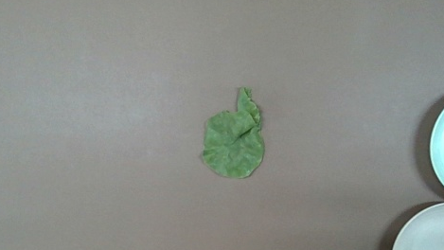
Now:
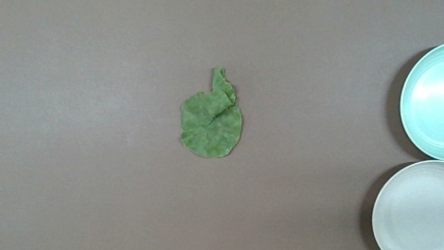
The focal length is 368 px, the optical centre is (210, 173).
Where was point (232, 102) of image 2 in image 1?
[256, 124]
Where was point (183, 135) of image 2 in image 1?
[204, 153]
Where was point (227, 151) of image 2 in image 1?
[248, 172]
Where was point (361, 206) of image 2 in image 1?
[380, 243]
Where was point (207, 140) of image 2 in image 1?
[229, 160]
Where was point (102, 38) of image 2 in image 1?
[133, 48]
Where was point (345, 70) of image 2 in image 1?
[375, 101]
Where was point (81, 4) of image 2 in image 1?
[116, 13]
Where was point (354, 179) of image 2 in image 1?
[375, 213]
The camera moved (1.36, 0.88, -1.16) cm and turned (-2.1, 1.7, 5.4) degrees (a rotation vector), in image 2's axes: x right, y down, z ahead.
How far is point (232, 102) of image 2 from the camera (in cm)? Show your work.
Same point in image 1: (256, 124)
Lens distortion: small
Corrected for the turn = (256, 124) rotated by (2.1, -1.7, -5.4) degrees = (240, 107)
Disparity in x = 240 - 232 = 8 px, too small to triangulate
Estimated depth ≈ 62.0 cm
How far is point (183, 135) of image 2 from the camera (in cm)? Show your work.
Same point in image 1: (204, 153)
Lens distortion: small
Corrected for the turn = (204, 153) rotated by (2.1, -1.7, -5.4) degrees = (191, 141)
Disparity in x = 191 - 183 = 8 px, too small to triangulate
Estimated depth ≈ 63.3 cm
